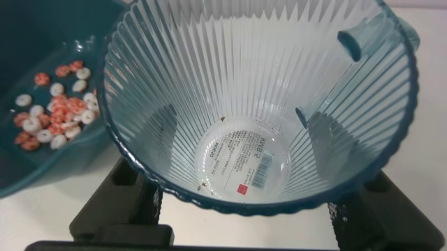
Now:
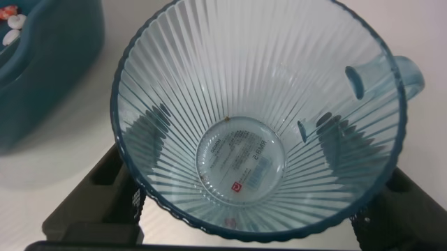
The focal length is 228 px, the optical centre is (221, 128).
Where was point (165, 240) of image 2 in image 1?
[193, 241]
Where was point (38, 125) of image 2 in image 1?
[100, 153]
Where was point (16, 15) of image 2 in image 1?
[82, 68]
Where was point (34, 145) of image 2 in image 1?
[96, 167]
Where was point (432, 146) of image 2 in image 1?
[394, 174]
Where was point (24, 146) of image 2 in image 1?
[88, 168]
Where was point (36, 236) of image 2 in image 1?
hidden
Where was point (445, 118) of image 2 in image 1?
[405, 153]
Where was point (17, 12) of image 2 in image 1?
[82, 66]
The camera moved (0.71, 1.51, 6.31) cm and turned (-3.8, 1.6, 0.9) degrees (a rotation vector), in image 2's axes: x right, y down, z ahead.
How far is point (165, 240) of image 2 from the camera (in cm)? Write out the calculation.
Match in image 1: (193, 241)
Lens distortion: small
With the camera's turn undone = (193, 241) rotated by (3.8, -1.6, -0.9) degrees = (189, 224)
Parallax in x = 189 - 165 = 24 px
Pixels from centre = 189 - 221 = -32 px
Depth = (focal length · move right - pixels from centre · move ahead) / parallax = (228 · 0.71 - (-32) · 6.31) / 24 = (161.88 - (-201.92)) / 24 = 363.8 / 24 = 15.2 cm
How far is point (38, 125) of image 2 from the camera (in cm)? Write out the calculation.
Match in image 1: (100, 153)
Lens distortion: small
With the camera's turn undone = (100, 153) rotated by (3.8, -1.6, -0.9) degrees = (93, 140)
Parallax in x = 93 - 38 = 55 px
Pixels from centre = 93 - 221 = -128 px
Depth = (focal length · move right - pixels from centre · move ahead) / parallax = (228 · 0.71 - (-128) · 6.31) / 55 = (161.88 - (-807.68)) / 55 = 969.56 / 55 = 17.6 cm
